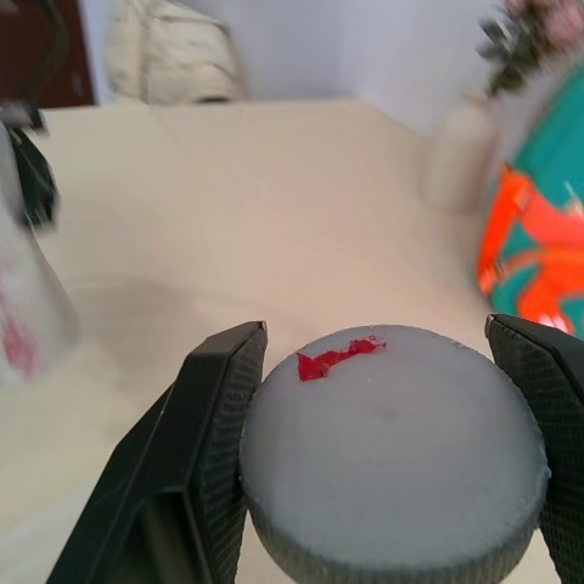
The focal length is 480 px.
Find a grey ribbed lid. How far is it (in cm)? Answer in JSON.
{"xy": [394, 467], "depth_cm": 6.9}
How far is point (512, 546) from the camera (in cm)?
6.3
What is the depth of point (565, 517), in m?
0.070
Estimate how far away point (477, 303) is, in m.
0.448
